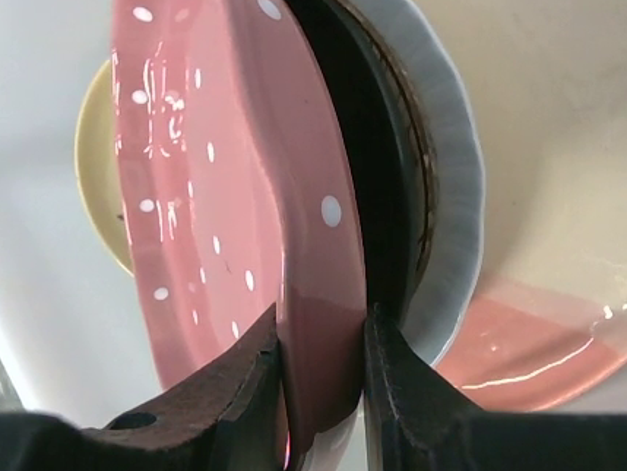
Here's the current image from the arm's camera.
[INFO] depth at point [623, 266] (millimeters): 176
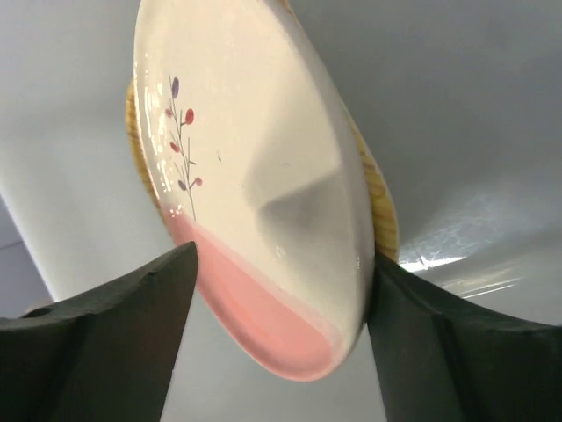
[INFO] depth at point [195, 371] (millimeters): 258
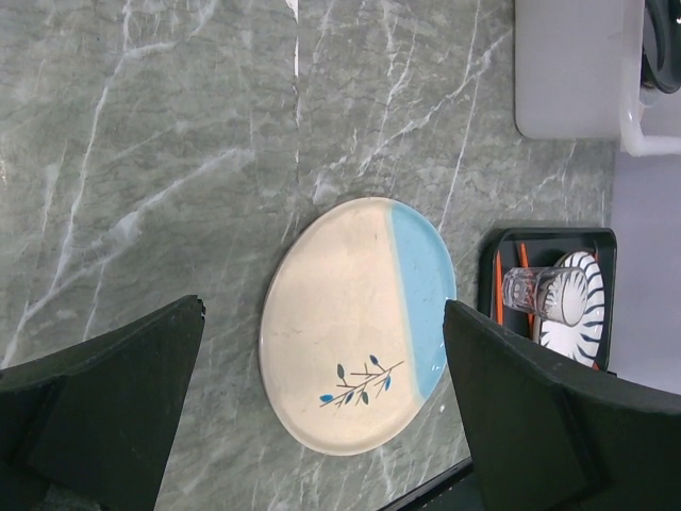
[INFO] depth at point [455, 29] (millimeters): 393
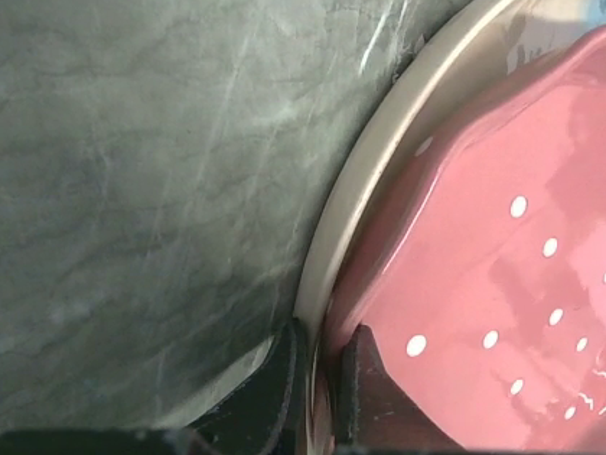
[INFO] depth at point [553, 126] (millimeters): 162
